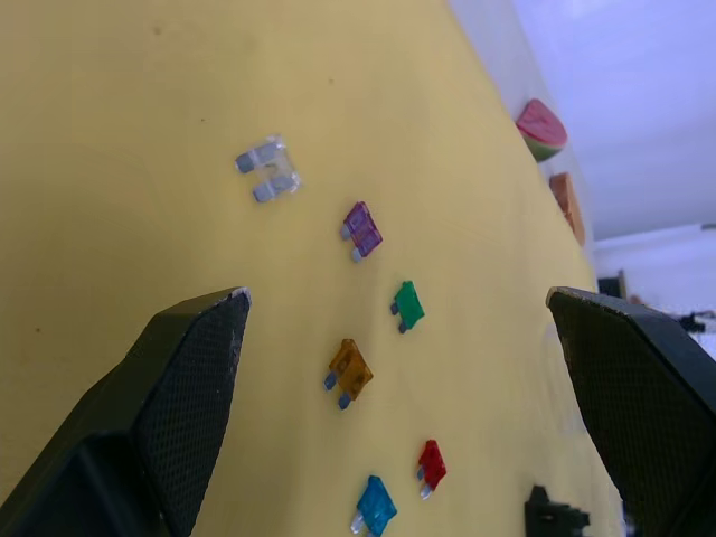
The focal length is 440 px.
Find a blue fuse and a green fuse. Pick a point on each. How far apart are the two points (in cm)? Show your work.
Blue fuse: at (376, 509), depth: about 14.7 cm
Green fuse: at (406, 304), depth: about 18.7 cm
Difference across the image: about 6.8 cm
Depth difference = 18.7 - 14.7 = 4.0 cm
Total distance = sqrt(difference across the image^2 + depth difference^2) = sqrt(6.8^2 + 4.0^2) = 7.9 cm
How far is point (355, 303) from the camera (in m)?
0.157
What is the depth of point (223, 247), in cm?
11.3
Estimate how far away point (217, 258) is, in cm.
11.1
